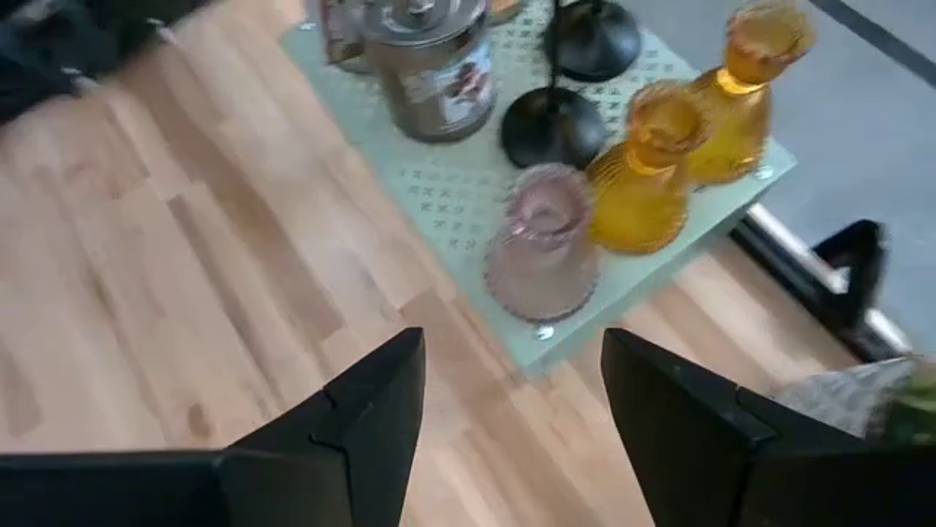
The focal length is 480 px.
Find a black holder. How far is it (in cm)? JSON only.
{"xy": [553, 132], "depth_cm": 29.8}
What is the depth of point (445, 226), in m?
0.302
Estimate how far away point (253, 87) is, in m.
0.530
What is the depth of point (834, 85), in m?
1.374
